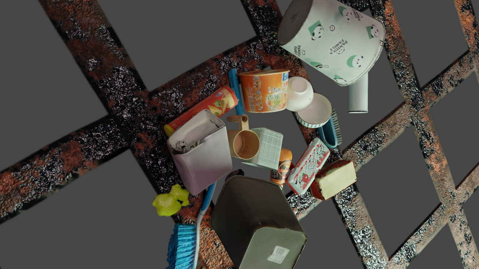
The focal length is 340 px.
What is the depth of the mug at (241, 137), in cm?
98.3
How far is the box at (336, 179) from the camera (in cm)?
117.0
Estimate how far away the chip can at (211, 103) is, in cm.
95.0
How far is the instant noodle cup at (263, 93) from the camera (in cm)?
100.2
